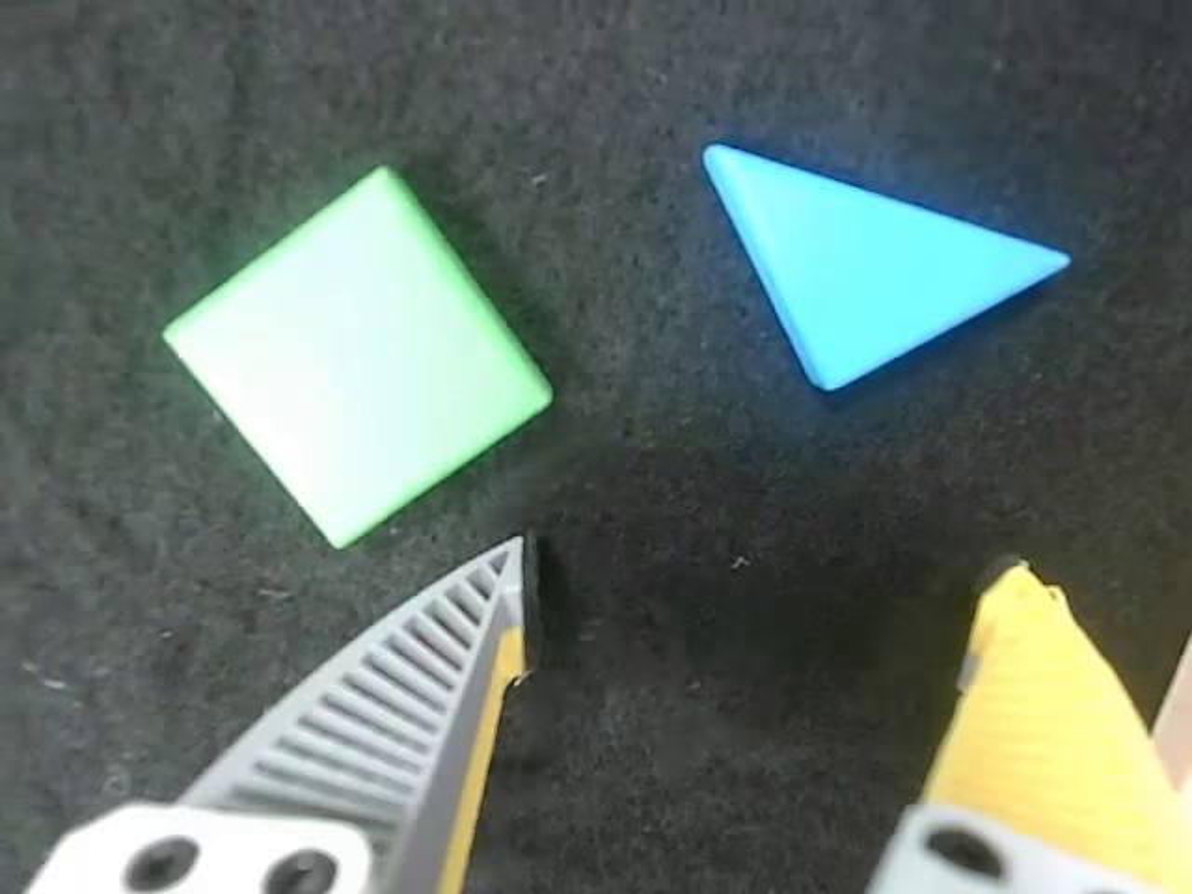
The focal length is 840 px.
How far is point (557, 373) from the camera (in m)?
0.12
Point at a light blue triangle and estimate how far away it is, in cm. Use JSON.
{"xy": [866, 261], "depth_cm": 10.5}
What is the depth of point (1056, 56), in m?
0.11
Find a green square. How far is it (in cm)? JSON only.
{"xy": [356, 356], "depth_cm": 10.6}
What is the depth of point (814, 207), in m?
0.10
